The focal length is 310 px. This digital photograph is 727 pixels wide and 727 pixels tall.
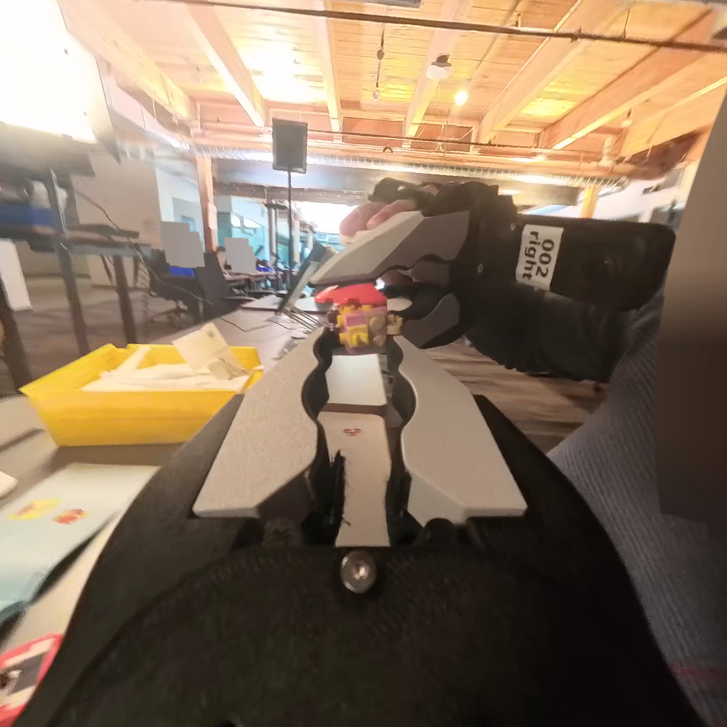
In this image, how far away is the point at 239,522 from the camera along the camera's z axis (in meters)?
0.061

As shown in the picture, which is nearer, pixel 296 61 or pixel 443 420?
pixel 443 420

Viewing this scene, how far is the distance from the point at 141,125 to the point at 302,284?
514.7 cm

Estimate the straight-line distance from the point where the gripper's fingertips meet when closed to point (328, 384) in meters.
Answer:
0.621

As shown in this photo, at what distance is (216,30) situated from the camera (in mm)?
3261

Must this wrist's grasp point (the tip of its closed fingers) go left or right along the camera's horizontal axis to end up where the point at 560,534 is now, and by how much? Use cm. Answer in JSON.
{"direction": "right", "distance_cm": 3.8}

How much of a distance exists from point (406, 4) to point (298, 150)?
42.26 inches

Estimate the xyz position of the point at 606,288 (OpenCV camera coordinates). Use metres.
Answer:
(0.133, -0.041, 0.167)

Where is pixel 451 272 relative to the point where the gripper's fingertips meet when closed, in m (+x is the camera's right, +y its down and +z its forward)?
(0.056, -0.043, 0.045)

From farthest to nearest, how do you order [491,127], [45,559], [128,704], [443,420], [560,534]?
[491,127]
[45,559]
[443,420]
[560,534]
[128,704]

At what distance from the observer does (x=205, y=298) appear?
209.9 centimetres

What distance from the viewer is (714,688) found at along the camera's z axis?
13.6cm

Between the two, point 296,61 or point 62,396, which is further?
point 296,61

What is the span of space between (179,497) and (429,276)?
0.568ft

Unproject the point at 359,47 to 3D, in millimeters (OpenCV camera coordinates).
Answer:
(-47, -3775, 3640)

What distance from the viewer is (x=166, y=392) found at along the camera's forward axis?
0.453 meters

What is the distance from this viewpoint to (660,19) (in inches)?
115.97

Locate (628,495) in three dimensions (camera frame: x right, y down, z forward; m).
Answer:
(0.169, 0.084, 0.195)

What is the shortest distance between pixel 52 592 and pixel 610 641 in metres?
0.415

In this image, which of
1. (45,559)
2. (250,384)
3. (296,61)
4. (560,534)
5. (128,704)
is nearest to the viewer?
(128,704)

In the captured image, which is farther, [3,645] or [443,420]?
[3,645]

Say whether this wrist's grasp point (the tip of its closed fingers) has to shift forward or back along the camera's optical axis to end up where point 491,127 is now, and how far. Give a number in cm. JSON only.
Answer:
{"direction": "forward", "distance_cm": 450.1}

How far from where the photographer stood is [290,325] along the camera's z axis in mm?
1420

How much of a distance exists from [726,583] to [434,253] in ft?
0.700

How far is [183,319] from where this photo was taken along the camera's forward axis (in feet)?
14.684

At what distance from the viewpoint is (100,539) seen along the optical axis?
32.2cm

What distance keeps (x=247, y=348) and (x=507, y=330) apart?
518 millimetres
